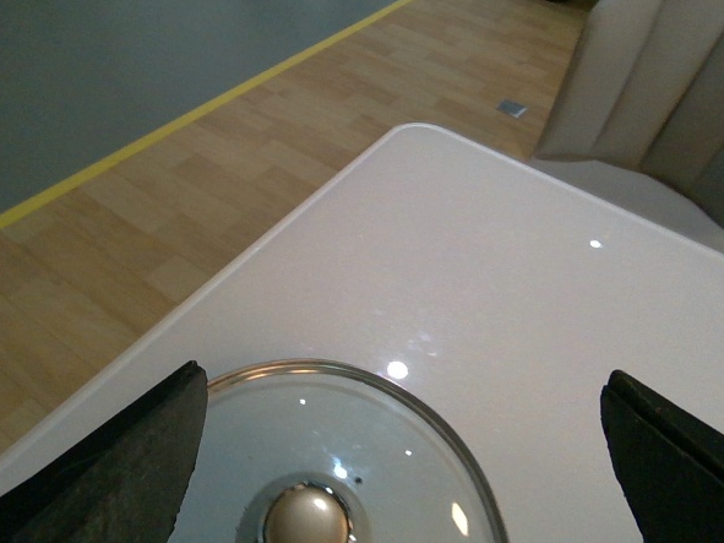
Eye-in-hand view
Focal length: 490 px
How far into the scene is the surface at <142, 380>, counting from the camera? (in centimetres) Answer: 34.7 cm
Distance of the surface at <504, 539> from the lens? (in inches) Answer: 11.4 in
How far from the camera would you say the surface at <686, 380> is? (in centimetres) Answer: 40.3 cm
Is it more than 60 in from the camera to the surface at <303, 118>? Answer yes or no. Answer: yes
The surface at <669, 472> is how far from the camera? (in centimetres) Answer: 8.0 cm
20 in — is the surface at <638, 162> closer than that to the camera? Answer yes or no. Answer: no
